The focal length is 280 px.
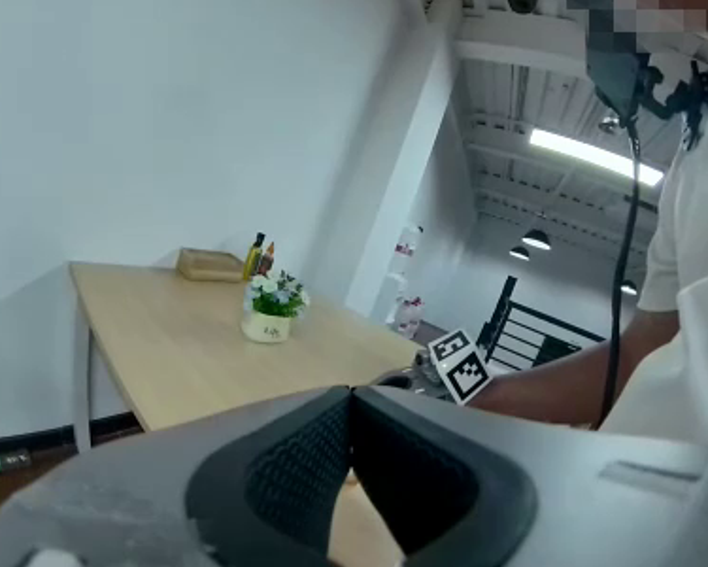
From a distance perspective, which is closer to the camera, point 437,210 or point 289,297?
point 289,297

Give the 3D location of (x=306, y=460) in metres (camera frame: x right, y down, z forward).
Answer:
(-0.013, 0.052, 0.078)

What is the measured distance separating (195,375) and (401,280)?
1.841 m

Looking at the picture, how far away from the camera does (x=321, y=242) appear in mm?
1590

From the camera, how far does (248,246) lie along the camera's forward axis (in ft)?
3.820

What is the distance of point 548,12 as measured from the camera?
45.34 inches

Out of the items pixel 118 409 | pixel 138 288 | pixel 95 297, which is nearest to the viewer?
pixel 95 297

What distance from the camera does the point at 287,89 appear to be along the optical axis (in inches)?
37.38

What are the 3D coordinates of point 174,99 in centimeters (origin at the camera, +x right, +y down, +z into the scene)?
(-53.5, -53.2, 64.5)

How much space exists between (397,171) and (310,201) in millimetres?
526

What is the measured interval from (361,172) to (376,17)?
2.841ft

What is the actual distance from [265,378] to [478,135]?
344.9cm

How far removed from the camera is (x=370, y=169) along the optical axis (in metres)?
1.510

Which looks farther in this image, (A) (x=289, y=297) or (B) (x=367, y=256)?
(B) (x=367, y=256)

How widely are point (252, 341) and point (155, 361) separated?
26.1 centimetres

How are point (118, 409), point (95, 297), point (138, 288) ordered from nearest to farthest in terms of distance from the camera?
1. point (95, 297)
2. point (138, 288)
3. point (118, 409)

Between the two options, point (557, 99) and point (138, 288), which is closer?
point (138, 288)

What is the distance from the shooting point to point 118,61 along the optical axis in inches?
18.26

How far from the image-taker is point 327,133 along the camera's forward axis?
1241 mm

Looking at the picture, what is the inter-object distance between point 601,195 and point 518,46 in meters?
2.760

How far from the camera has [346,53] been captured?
108.5 centimetres

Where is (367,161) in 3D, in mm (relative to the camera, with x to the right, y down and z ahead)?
(80, -687, 1516)

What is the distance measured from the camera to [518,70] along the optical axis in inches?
71.72
